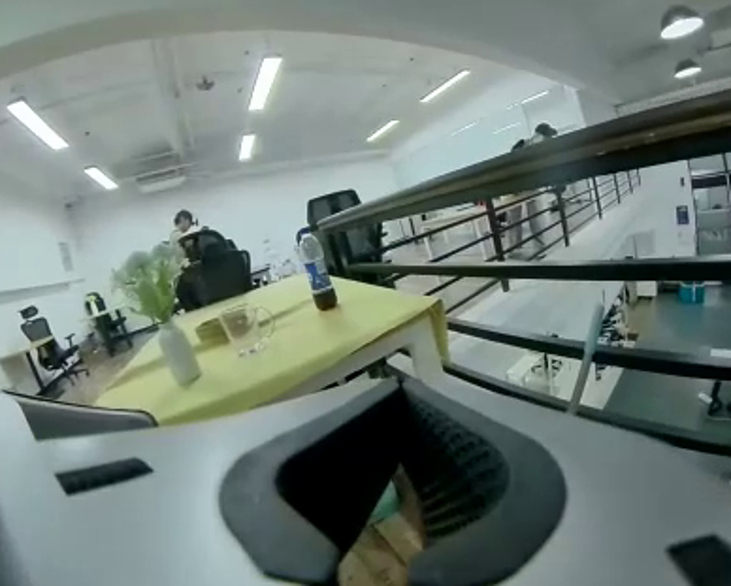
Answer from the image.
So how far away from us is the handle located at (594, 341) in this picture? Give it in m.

about 0.458 m

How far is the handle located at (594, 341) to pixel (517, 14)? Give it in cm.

about 315.8 cm

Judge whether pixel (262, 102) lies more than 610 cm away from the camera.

no

